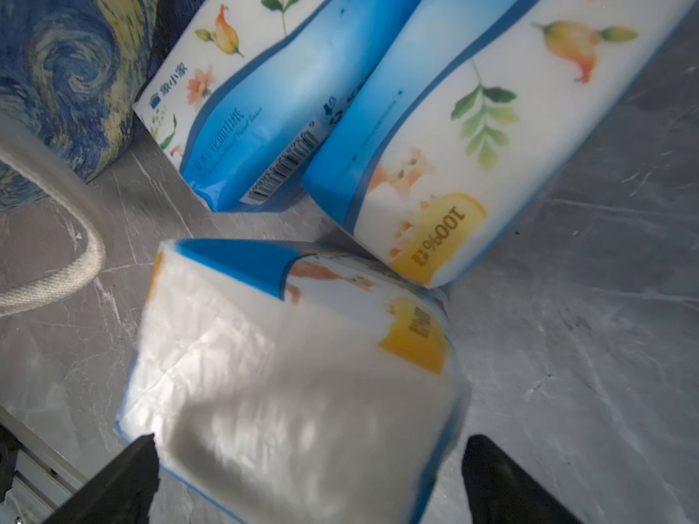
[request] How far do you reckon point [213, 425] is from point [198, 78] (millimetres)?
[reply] 126 millimeters
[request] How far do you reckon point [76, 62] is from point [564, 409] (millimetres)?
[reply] 295 millimeters
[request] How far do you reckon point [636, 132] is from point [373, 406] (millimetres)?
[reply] 191 millimeters
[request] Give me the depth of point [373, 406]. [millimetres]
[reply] 80 millimeters
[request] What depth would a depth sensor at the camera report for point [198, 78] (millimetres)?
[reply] 134 millimeters
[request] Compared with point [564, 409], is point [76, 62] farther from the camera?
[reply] no
